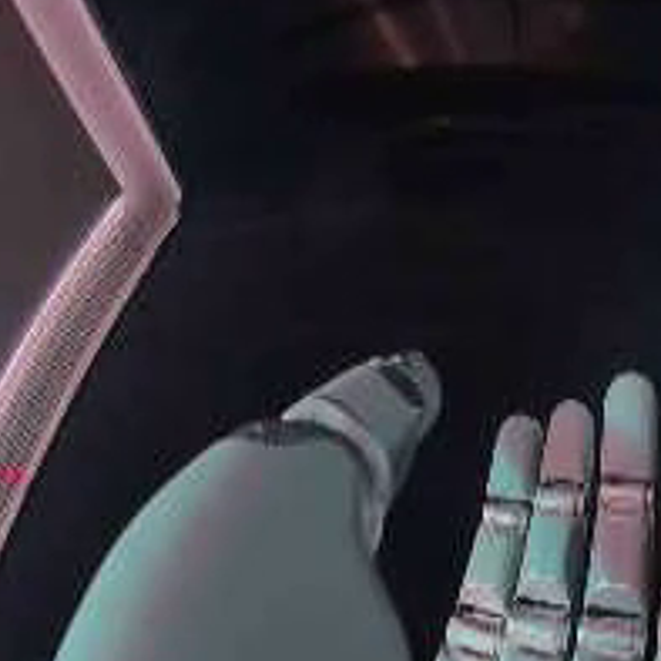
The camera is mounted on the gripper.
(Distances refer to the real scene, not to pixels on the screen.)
How far is it from the spot at pixel (25, 320) over to the spot at pixel (65, 199)?

0.41 metres.

When you look at this picture and think about how far things are from the camera, which would you say is nearer, the spot at pixel (28, 216) or the spot at pixel (125, 266)?

The spot at pixel (28, 216).

How far is the spot at pixel (102, 142) located from the spot at pixel (125, 266)?

0.44 metres.

I want to know how far the spot at pixel (28, 216) is from the spot at pixel (5, 424).

0.61 metres.

Give the depth of the spot at pixel (5, 424) relative to the camera.

1.32 metres.

Which has more distance from the camera: the spot at pixel (92, 152) or the spot at pixel (25, 320)?

The spot at pixel (92, 152).

